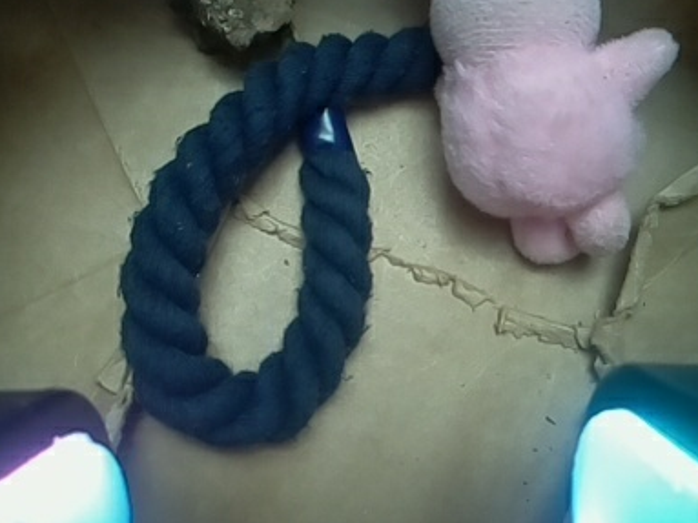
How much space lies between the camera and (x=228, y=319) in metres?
0.145

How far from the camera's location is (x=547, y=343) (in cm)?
15.1

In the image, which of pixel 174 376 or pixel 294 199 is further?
pixel 294 199

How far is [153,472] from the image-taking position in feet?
0.454

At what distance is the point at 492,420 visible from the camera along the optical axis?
0.148 m

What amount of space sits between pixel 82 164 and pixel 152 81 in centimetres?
2.8

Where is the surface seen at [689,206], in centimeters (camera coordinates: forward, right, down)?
(14.4, 8.2, -1.3)

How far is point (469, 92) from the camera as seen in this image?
124mm

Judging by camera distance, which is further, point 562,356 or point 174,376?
point 562,356

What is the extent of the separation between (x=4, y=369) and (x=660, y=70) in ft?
0.522

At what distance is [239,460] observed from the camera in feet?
0.463

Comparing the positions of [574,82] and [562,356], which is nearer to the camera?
[574,82]

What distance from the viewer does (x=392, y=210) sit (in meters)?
0.153

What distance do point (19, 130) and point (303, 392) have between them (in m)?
0.098

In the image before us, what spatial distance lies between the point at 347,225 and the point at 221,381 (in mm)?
44

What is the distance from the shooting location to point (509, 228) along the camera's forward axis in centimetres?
15.4

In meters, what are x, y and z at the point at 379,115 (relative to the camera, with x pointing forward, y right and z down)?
(0.156, 0.008, -0.038)

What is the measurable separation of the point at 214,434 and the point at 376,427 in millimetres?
39

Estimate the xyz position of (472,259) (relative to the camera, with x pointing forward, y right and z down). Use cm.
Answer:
(15.3, 3.1, 0.0)

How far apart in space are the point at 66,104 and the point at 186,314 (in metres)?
0.069

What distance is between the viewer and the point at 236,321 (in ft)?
0.475
